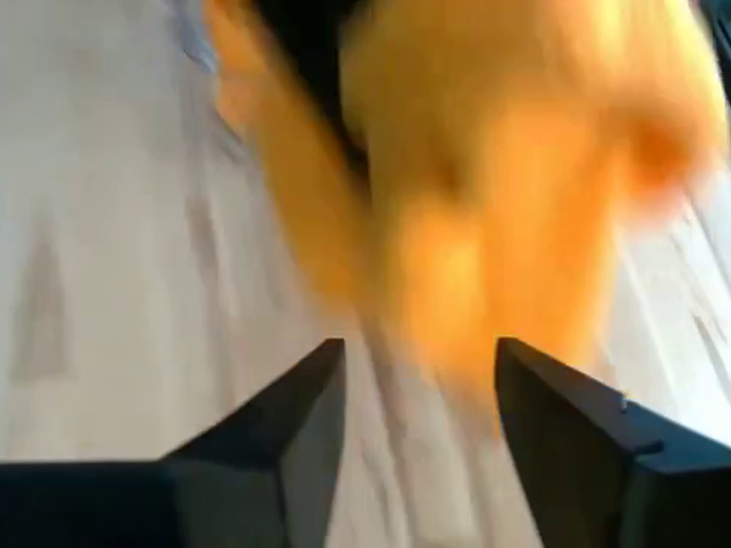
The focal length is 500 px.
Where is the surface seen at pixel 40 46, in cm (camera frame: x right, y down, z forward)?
(-24.4, -17.1, 37.5)

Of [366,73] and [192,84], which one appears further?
[192,84]

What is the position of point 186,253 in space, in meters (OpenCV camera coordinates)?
(-0.122, -0.014, 0.340)

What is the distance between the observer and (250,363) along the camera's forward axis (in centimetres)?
32.3

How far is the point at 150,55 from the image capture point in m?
0.39

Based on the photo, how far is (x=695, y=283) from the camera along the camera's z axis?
1.310ft

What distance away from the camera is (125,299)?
1.062 feet

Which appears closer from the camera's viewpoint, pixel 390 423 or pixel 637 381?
pixel 390 423

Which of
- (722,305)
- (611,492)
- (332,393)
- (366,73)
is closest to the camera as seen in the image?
(611,492)

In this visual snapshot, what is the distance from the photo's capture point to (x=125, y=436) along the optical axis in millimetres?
297

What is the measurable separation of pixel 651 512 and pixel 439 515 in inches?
11.26

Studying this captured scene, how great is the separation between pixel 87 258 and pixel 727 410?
0.47m

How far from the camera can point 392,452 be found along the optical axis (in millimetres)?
318

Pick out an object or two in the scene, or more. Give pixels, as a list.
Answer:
- orange cloth (494, 197)

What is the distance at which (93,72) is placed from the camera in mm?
375

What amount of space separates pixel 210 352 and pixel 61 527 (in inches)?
11.70

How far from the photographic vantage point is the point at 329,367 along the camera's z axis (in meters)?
0.09

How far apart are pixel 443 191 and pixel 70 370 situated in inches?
10.86
